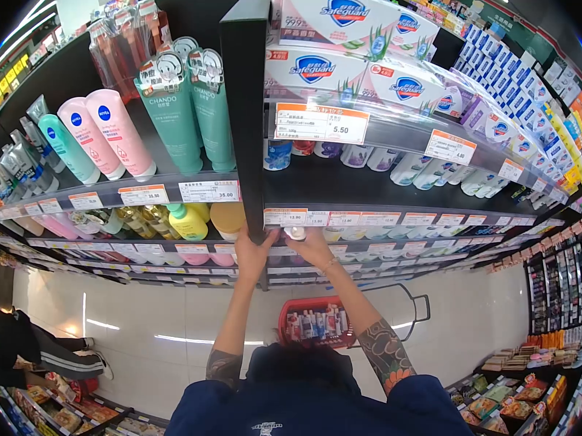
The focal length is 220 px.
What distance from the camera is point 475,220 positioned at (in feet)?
1.54

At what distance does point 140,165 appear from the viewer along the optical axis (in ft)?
0.88

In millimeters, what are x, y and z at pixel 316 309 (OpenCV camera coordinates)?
(156, 549, 1265)

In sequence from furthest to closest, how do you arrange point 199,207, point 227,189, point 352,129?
point 199,207
point 227,189
point 352,129

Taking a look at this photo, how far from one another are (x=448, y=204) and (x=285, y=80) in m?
0.57

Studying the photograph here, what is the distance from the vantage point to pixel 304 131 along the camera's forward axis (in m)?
0.21

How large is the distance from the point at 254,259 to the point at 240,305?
0.331 feet

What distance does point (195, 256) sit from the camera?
0.77 m

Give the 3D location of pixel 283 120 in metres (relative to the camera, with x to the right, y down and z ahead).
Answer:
(-0.007, -0.095, 0.202)

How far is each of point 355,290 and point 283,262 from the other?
464mm

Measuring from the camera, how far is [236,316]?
1.340 ft

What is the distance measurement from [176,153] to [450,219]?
0.60 m

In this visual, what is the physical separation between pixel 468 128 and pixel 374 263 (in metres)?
0.80

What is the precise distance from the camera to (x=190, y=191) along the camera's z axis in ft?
1.03

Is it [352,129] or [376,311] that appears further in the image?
[376,311]

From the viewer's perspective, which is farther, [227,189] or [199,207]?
[199,207]

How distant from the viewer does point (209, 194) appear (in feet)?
1.05

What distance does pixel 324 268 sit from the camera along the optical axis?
0.45 m

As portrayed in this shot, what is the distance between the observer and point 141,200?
0.31m

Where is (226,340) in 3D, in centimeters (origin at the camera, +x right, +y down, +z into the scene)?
(-12.9, 24.4, 38.7)

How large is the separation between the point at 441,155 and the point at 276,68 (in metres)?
0.23

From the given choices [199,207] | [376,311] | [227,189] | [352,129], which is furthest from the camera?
[199,207]

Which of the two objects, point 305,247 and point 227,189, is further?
point 305,247
